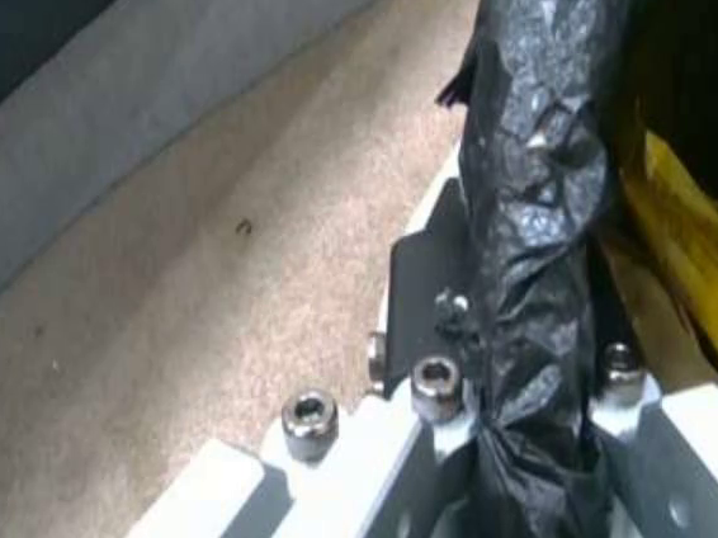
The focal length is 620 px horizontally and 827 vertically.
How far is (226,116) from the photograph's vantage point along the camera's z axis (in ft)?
2.140

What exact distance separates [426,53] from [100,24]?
30.5cm

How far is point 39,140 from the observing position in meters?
0.569

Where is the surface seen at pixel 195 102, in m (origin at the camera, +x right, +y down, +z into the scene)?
(-0.167, -0.131, 0.639)

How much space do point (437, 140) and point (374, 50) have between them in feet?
0.424

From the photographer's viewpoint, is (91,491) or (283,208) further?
(283,208)

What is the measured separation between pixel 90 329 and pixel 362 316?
0.257m

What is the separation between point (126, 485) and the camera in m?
0.485

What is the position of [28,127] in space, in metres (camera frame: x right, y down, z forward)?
(-0.293, -0.095, 0.556)

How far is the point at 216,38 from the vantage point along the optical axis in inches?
23.83

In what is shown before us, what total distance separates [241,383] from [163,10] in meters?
0.268

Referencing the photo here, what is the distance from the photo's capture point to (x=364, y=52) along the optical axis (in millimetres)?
641

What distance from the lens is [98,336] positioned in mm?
563

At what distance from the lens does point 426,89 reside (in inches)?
23.35

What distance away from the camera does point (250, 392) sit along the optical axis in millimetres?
490

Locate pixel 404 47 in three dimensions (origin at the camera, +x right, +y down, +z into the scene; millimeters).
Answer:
(49, -175, 630)

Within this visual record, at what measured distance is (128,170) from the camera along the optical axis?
644 millimetres

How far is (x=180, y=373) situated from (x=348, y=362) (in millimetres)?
146

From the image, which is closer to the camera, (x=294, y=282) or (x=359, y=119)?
(x=294, y=282)

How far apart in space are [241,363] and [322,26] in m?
0.305

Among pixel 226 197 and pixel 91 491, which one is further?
pixel 226 197
